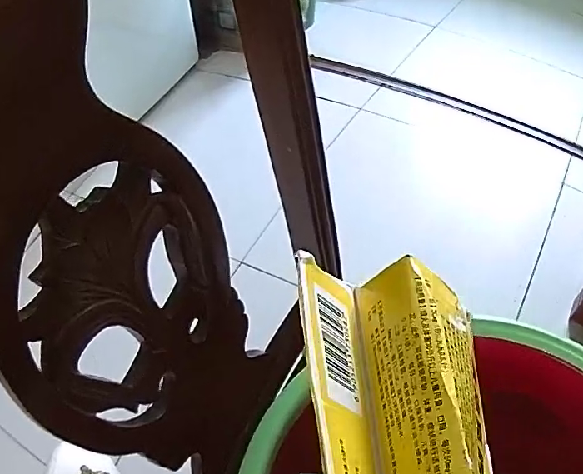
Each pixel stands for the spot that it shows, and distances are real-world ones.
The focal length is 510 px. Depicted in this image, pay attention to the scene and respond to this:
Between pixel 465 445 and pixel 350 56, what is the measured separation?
5.329 feet

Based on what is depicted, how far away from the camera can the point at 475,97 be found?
4.705 feet

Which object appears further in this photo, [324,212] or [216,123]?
[216,123]

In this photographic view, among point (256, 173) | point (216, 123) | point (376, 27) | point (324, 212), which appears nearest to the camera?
point (324, 212)

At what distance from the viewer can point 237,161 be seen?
133.0 cm

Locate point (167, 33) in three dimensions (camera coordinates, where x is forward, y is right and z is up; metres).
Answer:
(1.440, -0.391, 0.621)

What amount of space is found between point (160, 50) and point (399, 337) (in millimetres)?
1509

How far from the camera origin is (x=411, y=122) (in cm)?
136.8

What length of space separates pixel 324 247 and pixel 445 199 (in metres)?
0.82

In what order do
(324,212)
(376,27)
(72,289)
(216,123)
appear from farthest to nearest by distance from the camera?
(376,27) → (216,123) → (324,212) → (72,289)

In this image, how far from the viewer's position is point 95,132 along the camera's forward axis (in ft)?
0.74

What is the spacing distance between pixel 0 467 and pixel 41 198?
3.271 feet

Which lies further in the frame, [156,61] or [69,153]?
[156,61]

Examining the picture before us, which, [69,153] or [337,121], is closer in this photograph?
[69,153]

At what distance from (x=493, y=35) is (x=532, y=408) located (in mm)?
1724

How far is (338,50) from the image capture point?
5.314ft

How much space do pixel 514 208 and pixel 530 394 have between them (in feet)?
3.21

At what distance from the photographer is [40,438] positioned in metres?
0.94

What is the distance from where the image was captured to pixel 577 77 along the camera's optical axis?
59.68 inches

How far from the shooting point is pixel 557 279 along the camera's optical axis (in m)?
1.03

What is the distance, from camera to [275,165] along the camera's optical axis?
0.40m

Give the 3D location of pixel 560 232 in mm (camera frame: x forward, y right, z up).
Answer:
(1107, 636, 33)

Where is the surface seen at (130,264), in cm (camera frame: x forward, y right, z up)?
(25.7, -8.4, -1.1)
